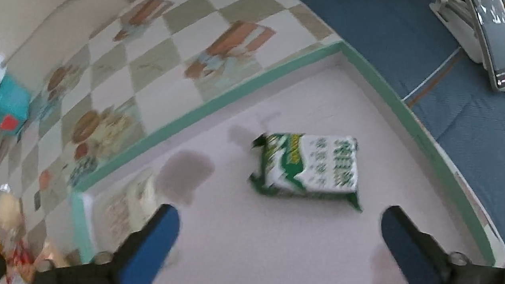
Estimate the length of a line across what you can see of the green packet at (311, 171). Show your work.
Real size ~ 6.7 cm
Edge pixels: (260, 168), (357, 174)
Size in the image = sqrt((357 - 260)**2 + (174 - 168)**2) = 97 px
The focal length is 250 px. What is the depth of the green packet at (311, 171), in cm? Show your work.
Depth = focal length * real size / size in the image = 250 * 6.7 / 97 = 17.3 cm
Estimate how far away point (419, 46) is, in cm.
23.3
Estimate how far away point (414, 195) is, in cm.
17.0
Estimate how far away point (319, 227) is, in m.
0.171
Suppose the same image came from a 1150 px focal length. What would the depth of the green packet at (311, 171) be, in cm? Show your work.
Depth = focal length * real size / size in the image = 1150 * 6.7 / 97 = 79.4 cm
